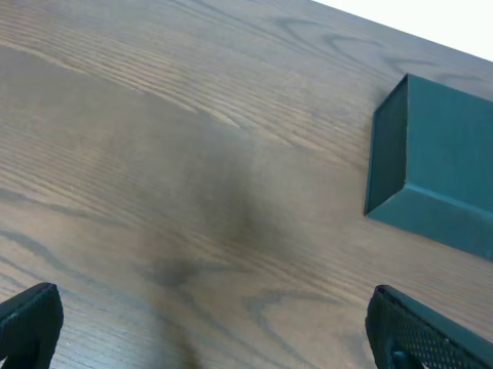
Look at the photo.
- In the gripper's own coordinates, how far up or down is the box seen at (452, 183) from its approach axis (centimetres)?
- down by 8 centimetres
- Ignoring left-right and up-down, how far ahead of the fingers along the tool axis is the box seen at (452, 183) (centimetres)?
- 24 centimetres
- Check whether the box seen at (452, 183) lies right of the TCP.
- yes
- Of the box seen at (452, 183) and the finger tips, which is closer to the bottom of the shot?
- the finger tips
